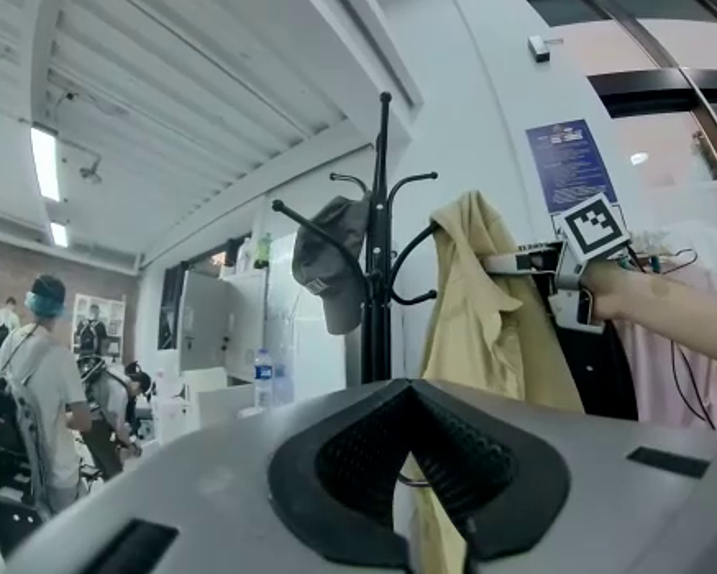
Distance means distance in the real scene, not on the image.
Operator: I'm wondering how far point x=481, y=228 is from point x=189, y=227.
Robot: 11.3 feet
Operator: What's the spatial distance between point x=242, y=282 and point x=232, y=100?
Robot: 3.8 feet
Operator: Looking at this photo, what's the depth of point x=294, y=194?
Robot: 5.8 feet
Operator: So how far away from us is point x=351, y=127 in this picture?
Robot: 4.6 feet
